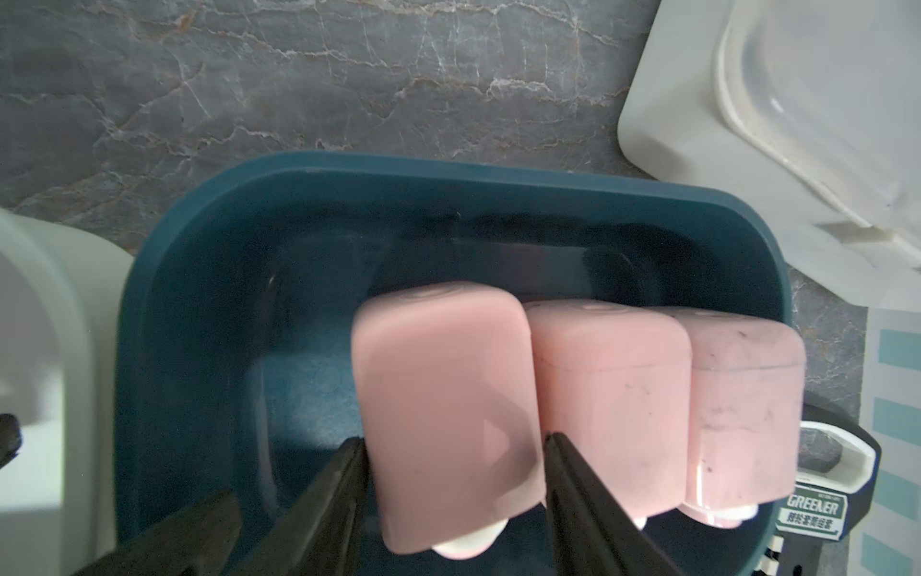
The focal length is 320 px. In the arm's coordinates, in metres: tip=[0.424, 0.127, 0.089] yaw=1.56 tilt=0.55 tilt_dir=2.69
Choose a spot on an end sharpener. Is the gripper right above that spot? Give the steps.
End sharpener: pixel (439, 394)
Spot straight below the gripper: (455, 463)
Error right in the picture: about -0.007 m
Error up in the picture: about 0.021 m
Picture right, in the arm's axes = (cos(yaw), sin(yaw)) = (cos(1.56), sin(1.56)) = (0.011, 1.000)
Picture up, in the arm's axes = (-sin(yaw), cos(yaw)) = (-1.000, 0.011)
Move = error right * picture right + error up * picture up = -0.007 * (0.011, 1.000) + 0.021 * (-1.000, 0.011) = (-0.021, -0.007) m
Goal = tip + move = (0.424, 0.127) + (-0.021, -0.007) = (0.403, 0.120) m
Length of the move = sqrt((-0.021)^2 + (-0.007)^2) = 0.022 m
Lined up (within 0.02 m)? 0.022 >= 0.02, so no
